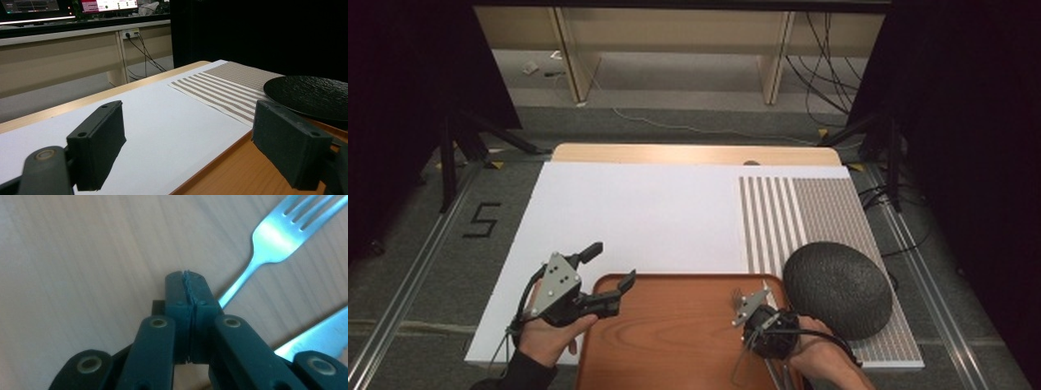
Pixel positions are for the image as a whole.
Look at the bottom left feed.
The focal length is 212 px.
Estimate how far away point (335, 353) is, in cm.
11.0
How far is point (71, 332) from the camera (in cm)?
11.1
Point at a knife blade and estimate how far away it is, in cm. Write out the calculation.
Pixel: (337, 327)
Opposite edges: (321, 321), (341, 352)
Apparent span = √((341 − 321)² + (352 − 321)²) = 37 px
Physical span ≈ 1.9 cm
Depth = focal length × physical span ÷ apparent span = 212 × 1.9 ÷ 37 = 10.9 cm
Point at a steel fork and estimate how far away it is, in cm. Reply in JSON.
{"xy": [273, 230], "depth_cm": 11.3}
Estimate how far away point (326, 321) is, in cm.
11.0
